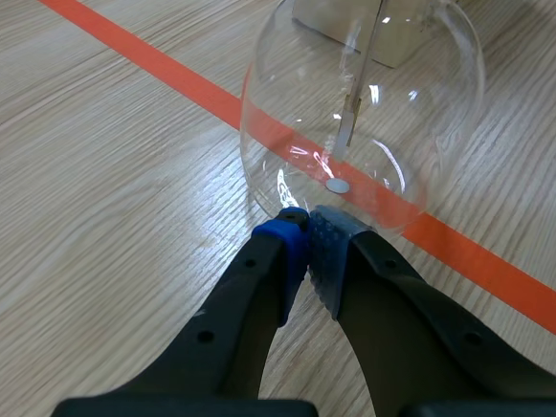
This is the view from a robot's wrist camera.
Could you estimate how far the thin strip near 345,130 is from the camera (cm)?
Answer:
The camera is 24.3 cm from the thin strip near 345,130.
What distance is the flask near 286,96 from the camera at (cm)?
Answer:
About 25.9 cm from the camera.
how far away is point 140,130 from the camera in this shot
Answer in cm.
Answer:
Maybe 21.1 cm.
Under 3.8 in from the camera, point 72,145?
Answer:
no
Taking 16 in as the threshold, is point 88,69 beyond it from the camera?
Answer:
no
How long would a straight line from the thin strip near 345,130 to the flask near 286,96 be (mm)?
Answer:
It's about 49 mm.
